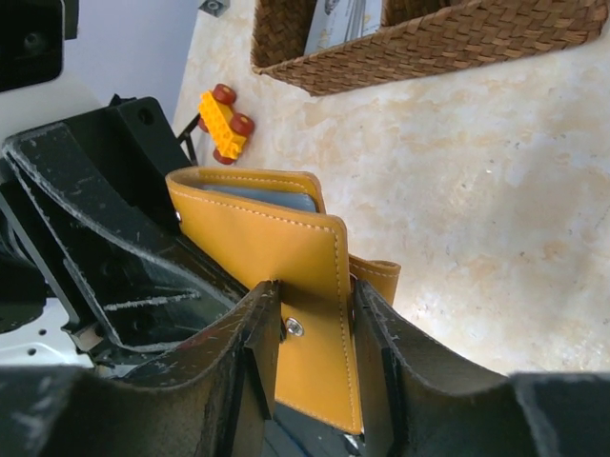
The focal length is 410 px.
Prompt: camera-to-point at (371,155) minus camera-to-point at (567,325) in inches?
Response: 4.8 in

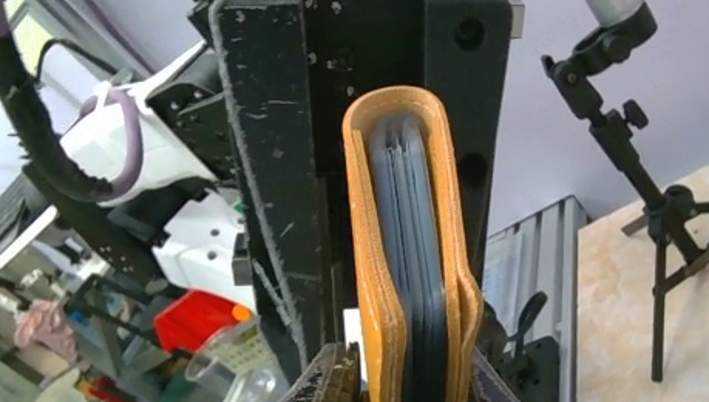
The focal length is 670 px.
Prompt: camera-to-point at (702,42) minus camera-to-point at (590,116) in inches?
Response: 5.7 in

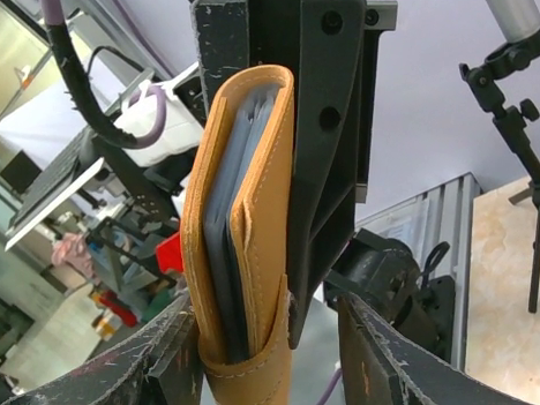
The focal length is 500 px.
Prompt: camera-to-point at (10,293) minus camera-to-point at (163,336) in inches?
Response: 182.8 in

